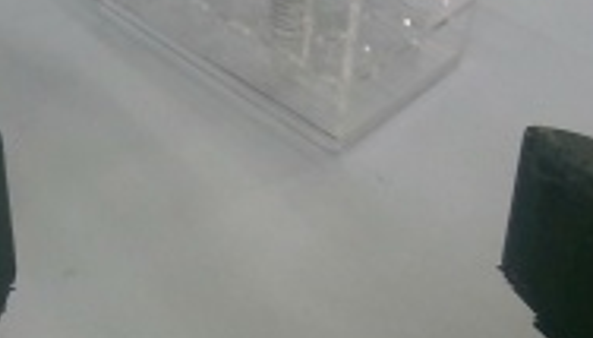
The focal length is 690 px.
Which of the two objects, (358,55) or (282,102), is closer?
(358,55)

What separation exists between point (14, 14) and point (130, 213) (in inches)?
5.54

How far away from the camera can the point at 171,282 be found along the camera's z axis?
215 millimetres

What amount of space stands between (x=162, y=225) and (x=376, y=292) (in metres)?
0.074

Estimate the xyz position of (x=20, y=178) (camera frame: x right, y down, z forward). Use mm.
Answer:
(-101, 3, 241)

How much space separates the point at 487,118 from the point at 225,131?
0.103 metres

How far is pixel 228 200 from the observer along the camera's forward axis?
0.241 m

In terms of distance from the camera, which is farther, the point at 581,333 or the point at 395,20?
the point at 395,20

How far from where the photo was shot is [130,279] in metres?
0.215

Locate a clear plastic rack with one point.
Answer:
[364,67]

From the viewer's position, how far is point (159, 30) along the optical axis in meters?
0.308

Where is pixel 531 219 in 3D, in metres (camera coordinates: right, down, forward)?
(0.032, 0.007, 0.099)

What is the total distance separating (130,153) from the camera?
25.3 cm

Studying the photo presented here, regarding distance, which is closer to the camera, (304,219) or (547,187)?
(547,187)

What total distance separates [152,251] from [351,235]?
0.066 metres

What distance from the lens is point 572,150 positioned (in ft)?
0.313

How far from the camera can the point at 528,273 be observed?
3.95 inches

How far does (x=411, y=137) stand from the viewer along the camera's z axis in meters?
0.269
